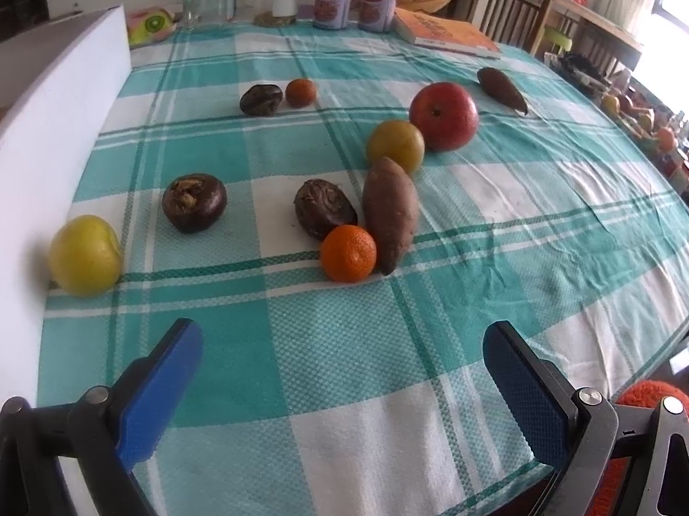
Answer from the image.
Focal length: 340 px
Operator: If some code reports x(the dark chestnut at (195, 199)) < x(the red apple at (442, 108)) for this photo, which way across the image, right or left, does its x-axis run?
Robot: right
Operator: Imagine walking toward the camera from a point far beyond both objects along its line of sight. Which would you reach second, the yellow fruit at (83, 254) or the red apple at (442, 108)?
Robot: the yellow fruit
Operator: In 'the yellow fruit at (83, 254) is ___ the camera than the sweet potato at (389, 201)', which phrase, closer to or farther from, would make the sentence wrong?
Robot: farther from
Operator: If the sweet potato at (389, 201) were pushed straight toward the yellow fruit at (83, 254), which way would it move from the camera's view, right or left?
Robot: left
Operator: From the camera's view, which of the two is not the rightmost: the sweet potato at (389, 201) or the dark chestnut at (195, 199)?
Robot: the dark chestnut
